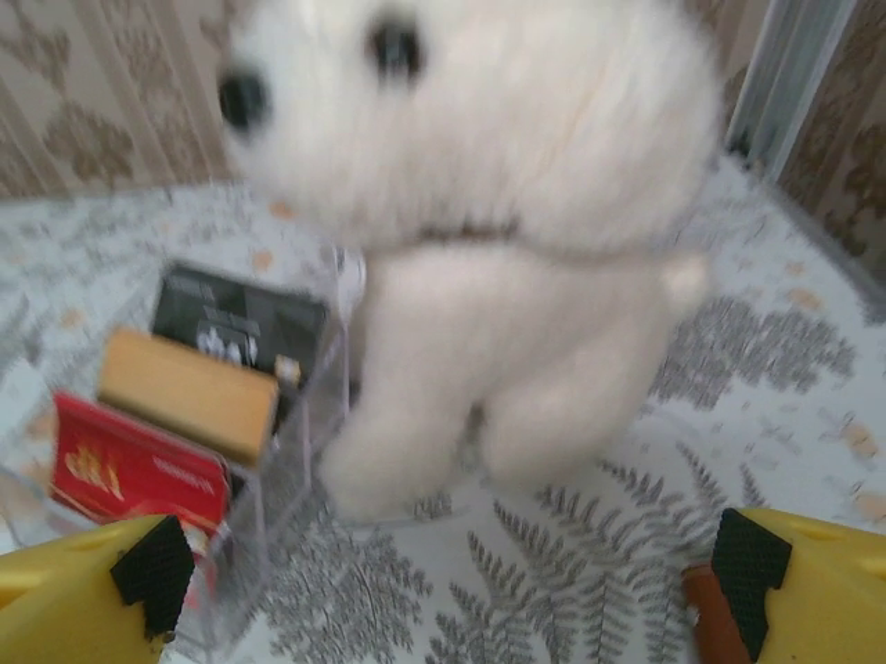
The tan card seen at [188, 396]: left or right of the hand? left
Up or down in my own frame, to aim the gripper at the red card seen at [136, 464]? down
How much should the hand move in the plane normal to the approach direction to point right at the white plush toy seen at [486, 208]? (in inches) 0.4 in right, 1.6 in up
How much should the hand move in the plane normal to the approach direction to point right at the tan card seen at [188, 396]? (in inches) 3.9 in left, 1.5 in down
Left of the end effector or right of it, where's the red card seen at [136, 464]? left
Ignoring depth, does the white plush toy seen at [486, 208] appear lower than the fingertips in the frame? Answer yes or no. no
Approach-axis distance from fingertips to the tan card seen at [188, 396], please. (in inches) 4.2 in
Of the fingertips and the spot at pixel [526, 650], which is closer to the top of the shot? the fingertips
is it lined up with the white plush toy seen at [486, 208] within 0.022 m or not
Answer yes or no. no
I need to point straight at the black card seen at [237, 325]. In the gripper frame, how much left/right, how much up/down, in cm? 8.7 cm left, 2.1 cm down
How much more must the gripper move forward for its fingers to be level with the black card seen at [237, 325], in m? 0.135 m
